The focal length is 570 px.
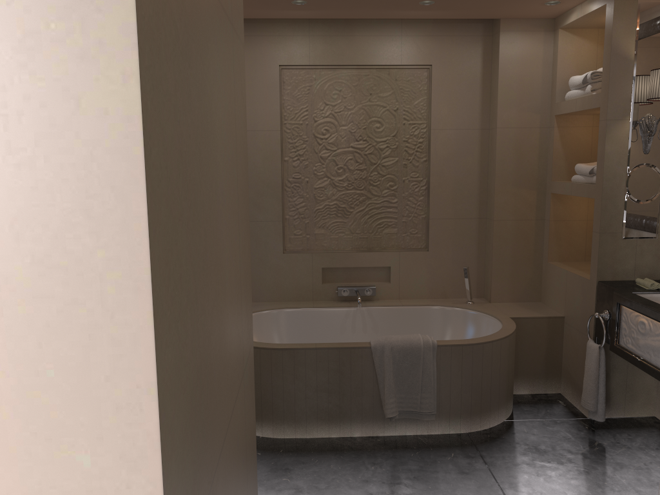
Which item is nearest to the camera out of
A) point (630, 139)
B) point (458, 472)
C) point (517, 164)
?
point (458, 472)

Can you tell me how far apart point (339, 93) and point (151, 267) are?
3.76m

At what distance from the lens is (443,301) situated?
4190 mm

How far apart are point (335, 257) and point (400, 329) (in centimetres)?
70

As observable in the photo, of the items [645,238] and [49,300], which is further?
[645,238]

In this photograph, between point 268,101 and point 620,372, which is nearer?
point 620,372

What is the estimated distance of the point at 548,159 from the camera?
3987 mm

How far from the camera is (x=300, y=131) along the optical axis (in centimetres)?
406

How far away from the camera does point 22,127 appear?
1.41 ft

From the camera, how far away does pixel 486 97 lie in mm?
4057

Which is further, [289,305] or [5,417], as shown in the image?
[289,305]

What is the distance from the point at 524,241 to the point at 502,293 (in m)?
0.40

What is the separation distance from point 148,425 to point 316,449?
2826mm

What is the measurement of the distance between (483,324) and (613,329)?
3.07 feet

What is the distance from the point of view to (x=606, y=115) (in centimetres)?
321

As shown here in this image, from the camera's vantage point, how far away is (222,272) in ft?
2.73

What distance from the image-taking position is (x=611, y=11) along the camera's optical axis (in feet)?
10.3

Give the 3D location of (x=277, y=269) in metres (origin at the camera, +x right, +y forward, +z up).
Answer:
(-0.38, 4.18, -0.16)

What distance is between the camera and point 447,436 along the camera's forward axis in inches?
129

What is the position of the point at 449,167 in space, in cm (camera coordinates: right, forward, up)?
(86, 412, 57)

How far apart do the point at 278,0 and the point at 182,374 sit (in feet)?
10.5

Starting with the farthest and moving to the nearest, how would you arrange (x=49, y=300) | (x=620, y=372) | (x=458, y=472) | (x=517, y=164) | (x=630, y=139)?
(x=517, y=164)
(x=620, y=372)
(x=630, y=139)
(x=458, y=472)
(x=49, y=300)

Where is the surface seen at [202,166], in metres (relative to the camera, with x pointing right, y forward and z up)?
(-0.15, 0.68, 0.10)
